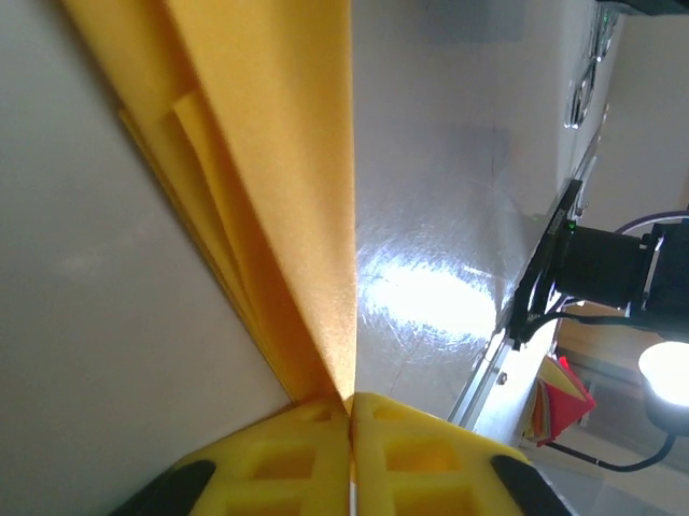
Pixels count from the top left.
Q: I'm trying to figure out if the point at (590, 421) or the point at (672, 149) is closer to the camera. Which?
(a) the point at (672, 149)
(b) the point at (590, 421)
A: a
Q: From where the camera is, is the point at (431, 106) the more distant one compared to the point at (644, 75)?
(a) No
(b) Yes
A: a
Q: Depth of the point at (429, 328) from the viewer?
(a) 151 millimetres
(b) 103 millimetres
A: a
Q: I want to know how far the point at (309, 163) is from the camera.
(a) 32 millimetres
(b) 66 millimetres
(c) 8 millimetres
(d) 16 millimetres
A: b
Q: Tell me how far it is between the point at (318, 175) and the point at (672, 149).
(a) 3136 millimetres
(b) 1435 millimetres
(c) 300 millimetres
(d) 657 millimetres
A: d
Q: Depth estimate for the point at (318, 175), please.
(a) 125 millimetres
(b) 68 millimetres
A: b
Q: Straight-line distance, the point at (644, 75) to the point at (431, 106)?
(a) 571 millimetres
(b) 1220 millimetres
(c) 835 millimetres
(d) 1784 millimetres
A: a
